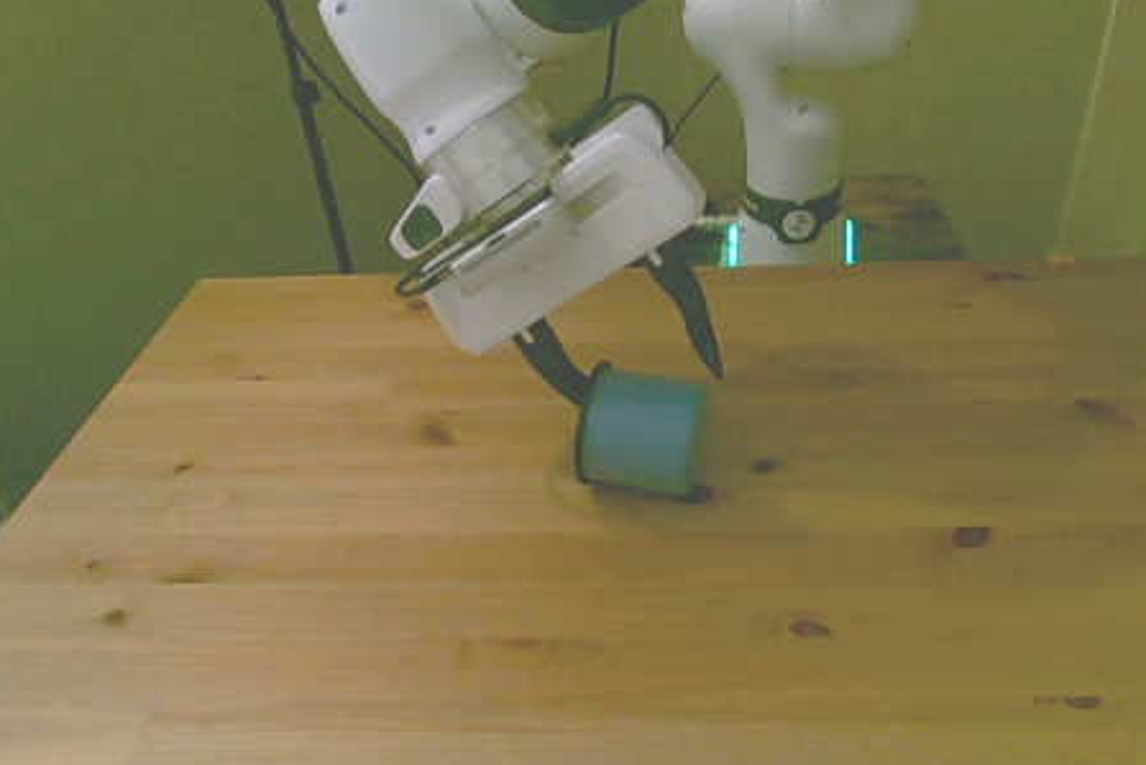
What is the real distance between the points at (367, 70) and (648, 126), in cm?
17.3
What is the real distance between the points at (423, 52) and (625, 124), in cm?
12.8
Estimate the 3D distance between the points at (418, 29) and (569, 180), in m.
0.13
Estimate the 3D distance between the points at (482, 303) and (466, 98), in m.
0.14
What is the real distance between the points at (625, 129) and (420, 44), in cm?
13.1
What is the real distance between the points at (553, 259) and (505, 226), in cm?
3.9
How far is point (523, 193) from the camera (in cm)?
62.9
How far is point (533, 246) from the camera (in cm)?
65.3
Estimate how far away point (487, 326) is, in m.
0.68
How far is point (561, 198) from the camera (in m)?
0.64
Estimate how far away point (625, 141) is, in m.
0.61
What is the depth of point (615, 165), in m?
0.62
